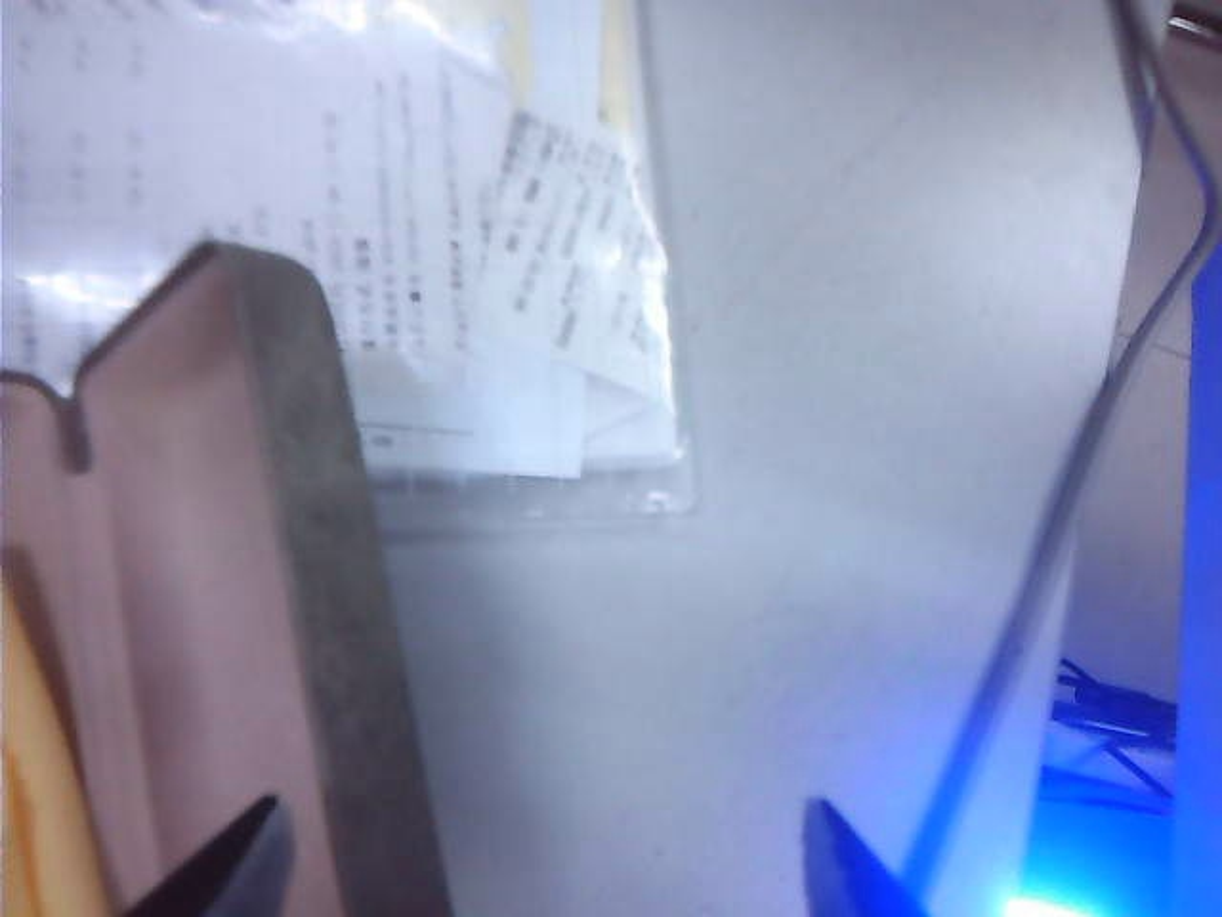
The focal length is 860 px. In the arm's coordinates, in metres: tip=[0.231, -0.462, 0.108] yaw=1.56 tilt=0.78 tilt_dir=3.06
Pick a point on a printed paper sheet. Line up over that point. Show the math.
Printed paper sheet: pixel (497, 268)
Where the gripper would land: (548, 763)
Error right in the image ≈ -0.015 m
Error up in the image ≈ 0.098 m
Image right, in the arm's axes = (cos(yaw), sin(yaw)) = (cos(1.56), sin(1.56)) = (0.011, 1.000)
Image up, in the arm's axes = (-sin(yaw), cos(yaw)) = (-1.000, 0.011)
Move = error right × image right + error up × image up = -0.015 × (0.011, 1.000) + 0.098 × (-1.000, 0.011) = (-0.098, -0.014) m
New position = tip + move = (0.231, -0.462) + (-0.098, -0.014) = (0.133, -0.476) m
Length of the move = √((-0.098)² + (-0.014)²) = 0.099 m
Lined up already (within 0.02 m)? 0.099 ≥ 0.02, so no
